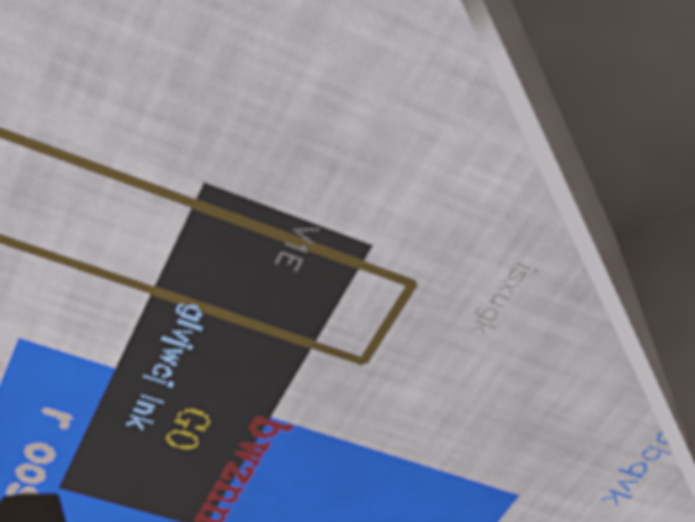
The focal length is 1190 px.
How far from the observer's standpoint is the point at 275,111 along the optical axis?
0.287 meters

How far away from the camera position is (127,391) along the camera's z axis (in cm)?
34.0

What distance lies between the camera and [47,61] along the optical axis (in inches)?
10.93

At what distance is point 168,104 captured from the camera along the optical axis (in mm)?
285

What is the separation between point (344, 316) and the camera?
32.5cm

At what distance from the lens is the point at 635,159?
29.4 cm

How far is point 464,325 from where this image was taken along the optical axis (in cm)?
32.8

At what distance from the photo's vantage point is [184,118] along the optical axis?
287 millimetres

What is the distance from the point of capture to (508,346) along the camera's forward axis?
1.094 feet
